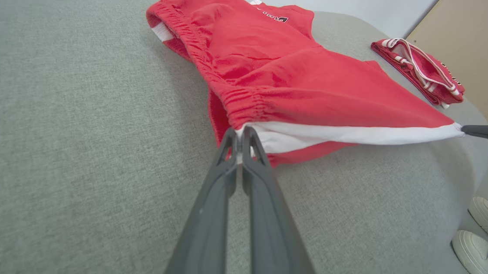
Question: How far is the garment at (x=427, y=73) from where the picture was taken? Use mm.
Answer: roughly 353 mm

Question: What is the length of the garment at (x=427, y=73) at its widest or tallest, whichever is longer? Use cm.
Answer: roughly 15.0 cm

